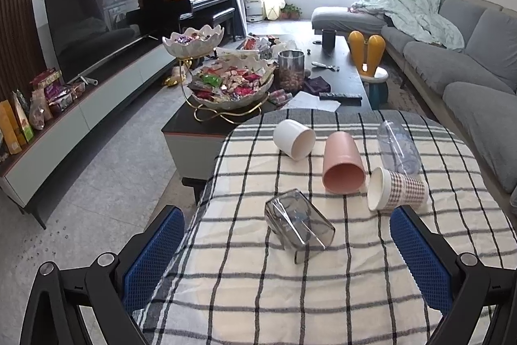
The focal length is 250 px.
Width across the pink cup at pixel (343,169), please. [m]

I'd say 0.066 m.

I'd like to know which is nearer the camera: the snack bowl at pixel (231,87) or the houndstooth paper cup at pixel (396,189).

Should be the houndstooth paper cup.

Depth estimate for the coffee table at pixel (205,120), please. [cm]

78.8 cm or so.

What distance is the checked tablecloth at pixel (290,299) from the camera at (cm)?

Close to 27.6 cm.

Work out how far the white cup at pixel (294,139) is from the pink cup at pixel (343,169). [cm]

~10.4 cm

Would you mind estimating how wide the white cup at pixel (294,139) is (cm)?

About 8.7 cm across.

